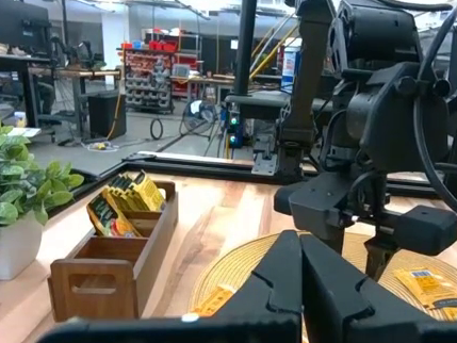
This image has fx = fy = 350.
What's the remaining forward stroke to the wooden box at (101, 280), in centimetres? 17.5 cm
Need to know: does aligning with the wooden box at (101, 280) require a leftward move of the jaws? Yes
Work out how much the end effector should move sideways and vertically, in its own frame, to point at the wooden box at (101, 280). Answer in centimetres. Left 17.0 cm and down 13.6 cm
